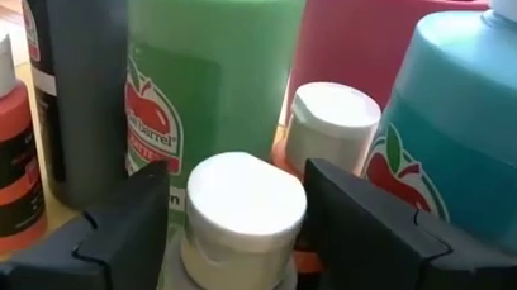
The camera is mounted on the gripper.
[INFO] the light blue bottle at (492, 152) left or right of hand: right
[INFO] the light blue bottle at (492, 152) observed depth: 73mm
